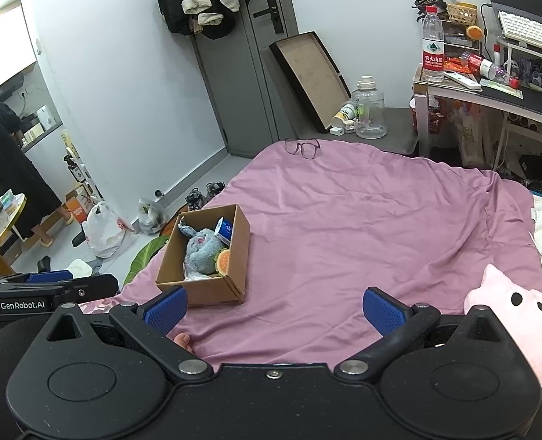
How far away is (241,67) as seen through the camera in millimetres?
1467

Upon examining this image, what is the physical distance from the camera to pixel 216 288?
19.18 inches

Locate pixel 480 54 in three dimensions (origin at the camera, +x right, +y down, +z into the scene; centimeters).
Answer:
(74.8, -59.5, 62.6)

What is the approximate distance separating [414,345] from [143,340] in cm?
7.7

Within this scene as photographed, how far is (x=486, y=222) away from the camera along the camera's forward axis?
0.494 metres

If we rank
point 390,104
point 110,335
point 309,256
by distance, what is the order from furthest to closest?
1. point 390,104
2. point 309,256
3. point 110,335

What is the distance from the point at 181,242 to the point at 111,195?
1.155 m

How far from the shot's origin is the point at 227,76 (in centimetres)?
157.9

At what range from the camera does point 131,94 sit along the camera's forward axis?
1.330 meters

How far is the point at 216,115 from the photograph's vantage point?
6.151 ft

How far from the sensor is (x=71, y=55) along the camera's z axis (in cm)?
93.9

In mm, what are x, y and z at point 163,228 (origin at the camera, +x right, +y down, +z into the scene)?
(-638, 49, 1546)

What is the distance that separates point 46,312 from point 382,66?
134.2 cm

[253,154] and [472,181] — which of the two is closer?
[472,181]

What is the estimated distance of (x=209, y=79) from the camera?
167.1 centimetres

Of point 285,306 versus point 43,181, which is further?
point 43,181

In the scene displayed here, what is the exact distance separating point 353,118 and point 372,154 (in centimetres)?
36.1

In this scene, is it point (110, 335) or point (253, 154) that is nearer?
point (110, 335)

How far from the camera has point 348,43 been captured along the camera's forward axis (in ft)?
3.400

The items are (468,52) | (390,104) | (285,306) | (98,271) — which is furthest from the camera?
(98,271)

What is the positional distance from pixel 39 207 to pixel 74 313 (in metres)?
2.288

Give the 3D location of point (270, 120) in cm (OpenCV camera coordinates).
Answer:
(-0.7, -62.2, 163.2)

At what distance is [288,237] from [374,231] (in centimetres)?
19.3
